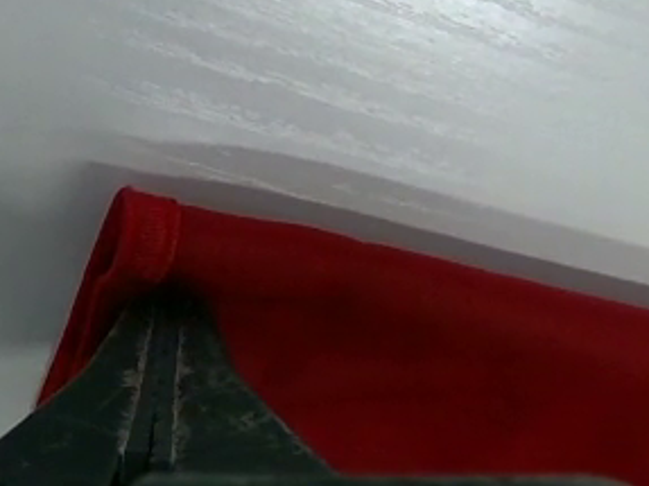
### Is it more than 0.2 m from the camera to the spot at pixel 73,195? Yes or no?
no

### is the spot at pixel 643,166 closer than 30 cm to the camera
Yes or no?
yes

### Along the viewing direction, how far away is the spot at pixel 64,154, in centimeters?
13.0 cm.

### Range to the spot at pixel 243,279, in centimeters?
Estimated at 14.4 cm.

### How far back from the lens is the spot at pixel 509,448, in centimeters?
Maybe 19.0 cm.

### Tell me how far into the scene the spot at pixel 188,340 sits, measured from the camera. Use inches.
4.7 in from the camera.

